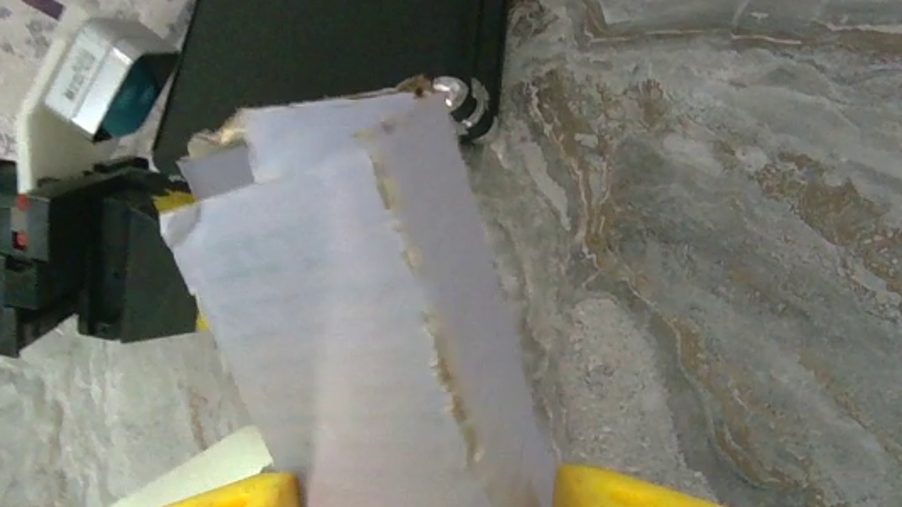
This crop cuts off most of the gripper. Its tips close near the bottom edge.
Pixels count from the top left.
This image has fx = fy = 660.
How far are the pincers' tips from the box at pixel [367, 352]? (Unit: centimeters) 2.8
